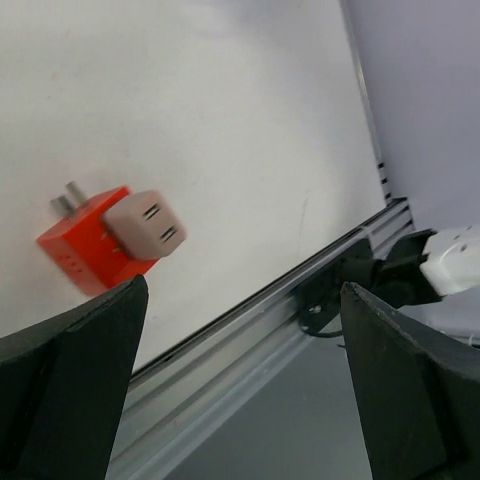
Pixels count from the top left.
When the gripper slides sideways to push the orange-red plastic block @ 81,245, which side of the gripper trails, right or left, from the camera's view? right
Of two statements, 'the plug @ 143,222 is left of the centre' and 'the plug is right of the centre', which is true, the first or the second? the first
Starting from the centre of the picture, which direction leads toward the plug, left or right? left
